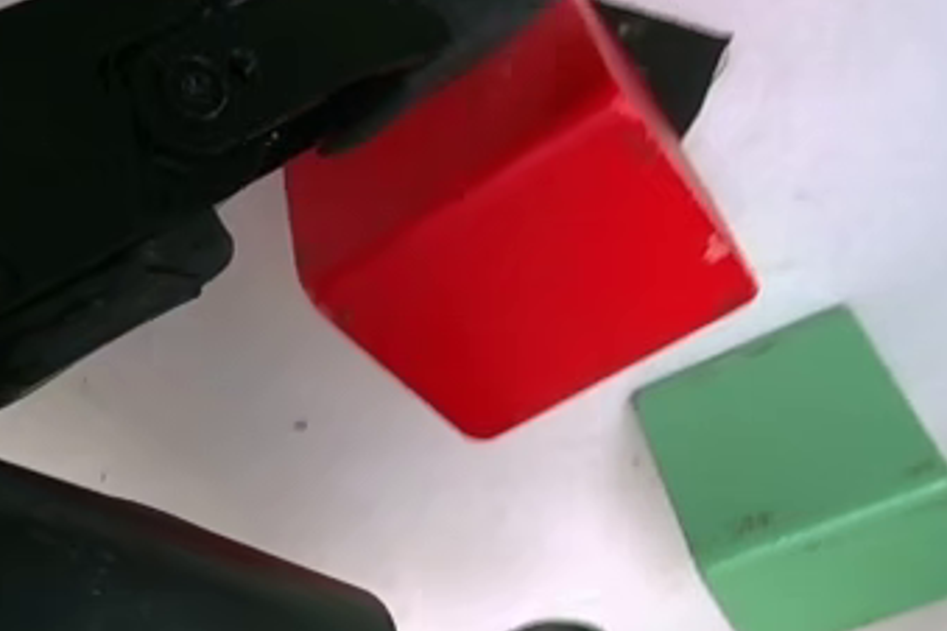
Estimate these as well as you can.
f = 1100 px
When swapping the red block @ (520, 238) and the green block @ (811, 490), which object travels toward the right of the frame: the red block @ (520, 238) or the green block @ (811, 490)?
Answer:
The red block.
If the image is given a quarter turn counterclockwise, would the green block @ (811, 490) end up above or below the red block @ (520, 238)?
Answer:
Above.
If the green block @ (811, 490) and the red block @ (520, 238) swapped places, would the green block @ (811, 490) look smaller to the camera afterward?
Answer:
No.
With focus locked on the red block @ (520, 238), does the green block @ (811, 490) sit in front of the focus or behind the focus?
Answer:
Behind the focus.
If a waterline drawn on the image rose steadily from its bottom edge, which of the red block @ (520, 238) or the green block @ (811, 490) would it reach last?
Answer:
The red block.
